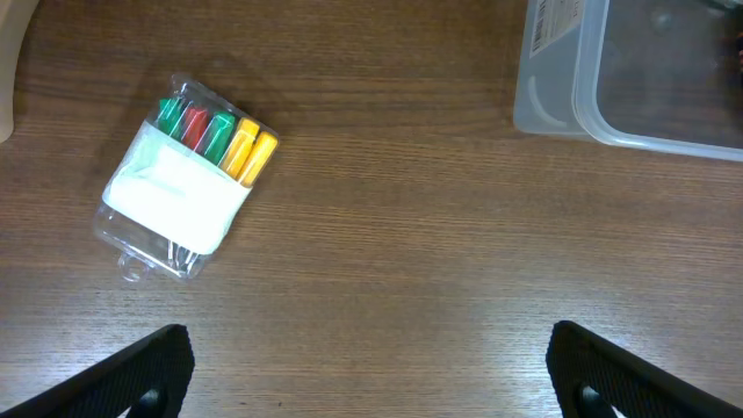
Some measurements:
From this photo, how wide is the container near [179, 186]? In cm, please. 6.8
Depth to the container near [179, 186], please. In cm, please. 21.5
